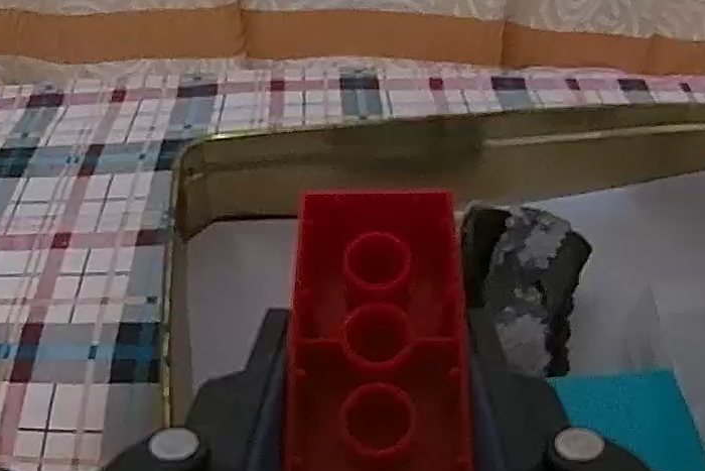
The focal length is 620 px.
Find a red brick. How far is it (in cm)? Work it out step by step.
Position in the image: (377, 352)
Endpoints: (288, 353), (465, 348)
Span in the image = sqrt((465 - 288)^2 + (353 - 348)^2) = 177 px
Physical span: about 3.1 cm
Distance from the camera = focal length * physical span / span in the image = 620 * 3.1 / 177 = 10.9 cm
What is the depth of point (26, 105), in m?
0.290
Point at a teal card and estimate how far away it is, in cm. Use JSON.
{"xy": [637, 423], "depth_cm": 12.9}
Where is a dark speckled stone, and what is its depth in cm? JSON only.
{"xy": [526, 291], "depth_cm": 16.7}
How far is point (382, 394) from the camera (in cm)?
9.9
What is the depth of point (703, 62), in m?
0.372
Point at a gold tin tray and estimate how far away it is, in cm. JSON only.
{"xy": [395, 140], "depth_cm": 21.3}
